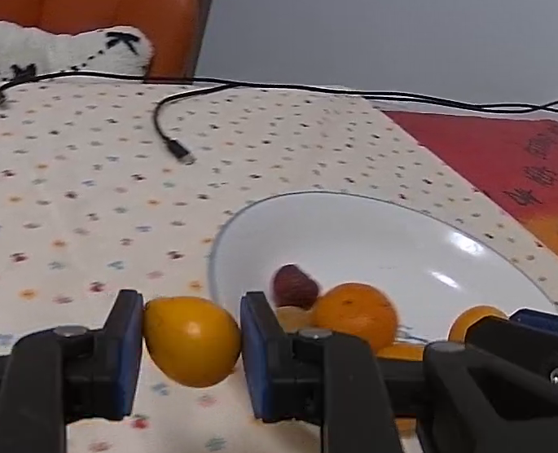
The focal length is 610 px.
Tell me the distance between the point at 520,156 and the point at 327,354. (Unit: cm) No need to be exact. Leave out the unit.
67
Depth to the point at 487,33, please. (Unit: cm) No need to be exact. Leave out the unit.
108
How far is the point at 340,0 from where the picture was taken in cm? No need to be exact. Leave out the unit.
140
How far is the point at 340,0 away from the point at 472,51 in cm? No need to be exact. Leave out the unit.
42
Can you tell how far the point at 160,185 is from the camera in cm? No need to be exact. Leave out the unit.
41
